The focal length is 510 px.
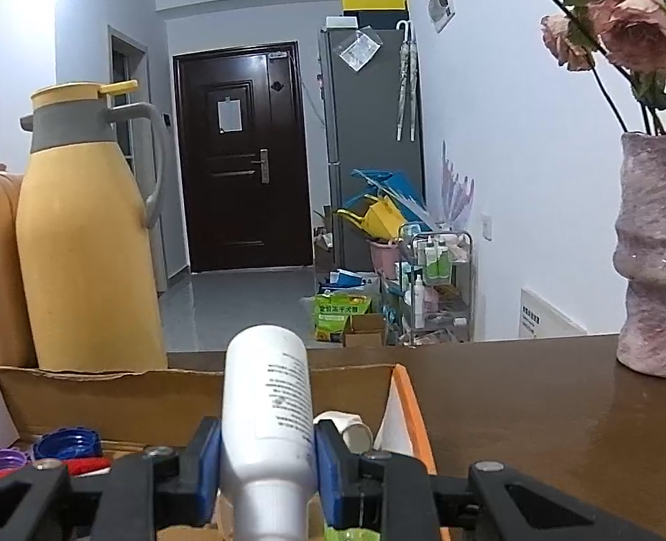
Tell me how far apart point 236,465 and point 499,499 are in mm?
65

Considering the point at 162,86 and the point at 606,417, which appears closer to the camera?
the point at 606,417

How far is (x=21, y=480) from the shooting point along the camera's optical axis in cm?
7.2

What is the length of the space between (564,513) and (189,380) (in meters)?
0.312

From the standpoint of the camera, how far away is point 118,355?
1.526ft

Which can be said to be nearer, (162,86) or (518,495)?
(518,495)

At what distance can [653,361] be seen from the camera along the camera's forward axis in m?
0.447

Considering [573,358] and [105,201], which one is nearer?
[105,201]

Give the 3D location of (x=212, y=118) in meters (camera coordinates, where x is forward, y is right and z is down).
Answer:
(4.567, -1.098, -1.432)

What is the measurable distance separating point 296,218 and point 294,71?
4.531ft

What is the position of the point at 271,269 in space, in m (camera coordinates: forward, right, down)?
(4.824, -0.573, -0.007)

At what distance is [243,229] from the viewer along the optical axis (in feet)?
15.475

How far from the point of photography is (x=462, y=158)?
2.099 m

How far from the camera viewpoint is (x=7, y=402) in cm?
35.4

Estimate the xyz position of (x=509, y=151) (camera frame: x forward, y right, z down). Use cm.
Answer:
(152.8, 56.3, -37.9)

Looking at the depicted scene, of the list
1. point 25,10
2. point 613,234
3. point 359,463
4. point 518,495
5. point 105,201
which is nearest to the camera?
point 518,495

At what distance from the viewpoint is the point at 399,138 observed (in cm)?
295.0

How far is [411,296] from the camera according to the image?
2156 millimetres

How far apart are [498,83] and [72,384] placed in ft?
5.192

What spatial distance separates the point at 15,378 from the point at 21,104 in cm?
272.0

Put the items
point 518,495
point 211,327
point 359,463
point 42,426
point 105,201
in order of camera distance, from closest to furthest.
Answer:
point 518,495, point 359,463, point 42,426, point 105,201, point 211,327

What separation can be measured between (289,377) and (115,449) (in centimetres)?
28.3

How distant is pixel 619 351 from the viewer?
1.633 ft
